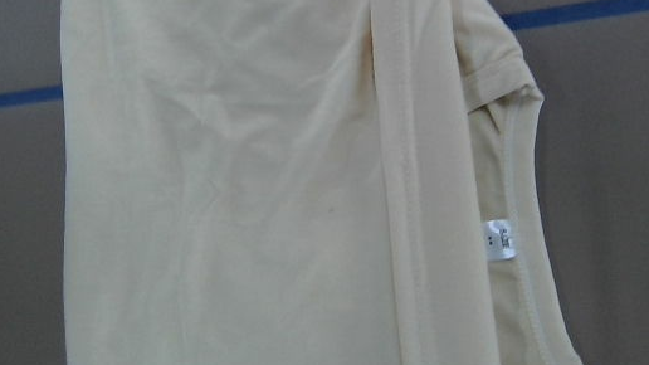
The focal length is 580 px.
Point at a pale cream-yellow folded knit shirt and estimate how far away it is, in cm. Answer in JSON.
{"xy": [249, 218], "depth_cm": 32.9}
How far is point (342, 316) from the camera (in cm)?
31.1
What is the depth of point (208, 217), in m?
0.335
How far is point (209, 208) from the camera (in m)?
0.335
